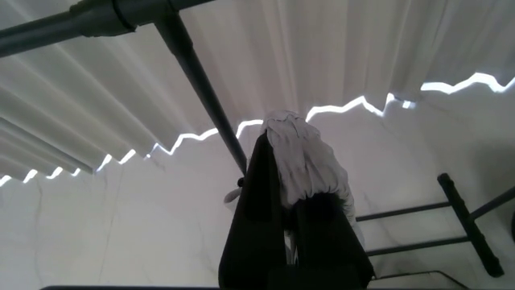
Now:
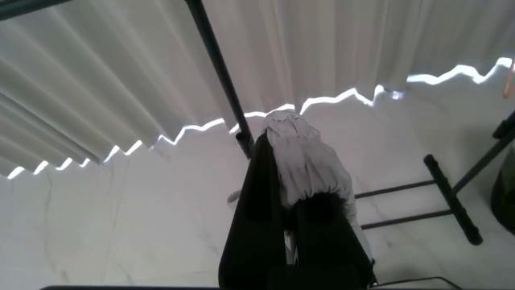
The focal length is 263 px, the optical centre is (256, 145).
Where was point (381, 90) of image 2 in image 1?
[392, 99]
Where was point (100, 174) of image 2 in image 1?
[93, 183]
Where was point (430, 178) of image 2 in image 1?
[445, 200]
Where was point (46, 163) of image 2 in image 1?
[35, 172]
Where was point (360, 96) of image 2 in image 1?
[368, 105]
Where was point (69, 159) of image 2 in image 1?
[59, 168]
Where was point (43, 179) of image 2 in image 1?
[32, 188]
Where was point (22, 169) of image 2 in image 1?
[9, 178]
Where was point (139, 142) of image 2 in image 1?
[133, 151]
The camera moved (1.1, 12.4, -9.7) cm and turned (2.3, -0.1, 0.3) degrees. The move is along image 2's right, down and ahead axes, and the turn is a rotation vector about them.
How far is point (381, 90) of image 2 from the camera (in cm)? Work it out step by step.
Same point in image 1: (392, 99)
Lens distortion: small
Without the rotation = (392, 99) rotated by (-2.3, 0.1, -0.3) degrees = (392, 109)
Shift in y = 109 - 90 = 19 px
Pixels from centre = 109 - 145 = -36 px
Depth = (focal length × move down - pixels from centre × move ahead) / shift = (263 × 12.4 - (-36) × (-9.7)) / 19 = (3261.2 - 349.2) / 19 = 2912 / 19 = 153.3 cm
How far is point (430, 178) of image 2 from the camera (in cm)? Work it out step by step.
Same point in image 1: (445, 200)
Lens distortion: small
Without the rotation = (445, 200) rotated by (-2.3, 0.1, -0.3) degrees = (448, 210)
Shift in y = 210 - 178 = 32 px
Pixels from centre = 210 - 145 = 65 px
Depth = (focal length × move down - pixels from centre × move ahead) / shift = (263 × 12.4 - 65 × (-9.7)) / 32 = (3261.2 - (-630.5)) / 32 = 3891.7 / 32 = 121.6 cm
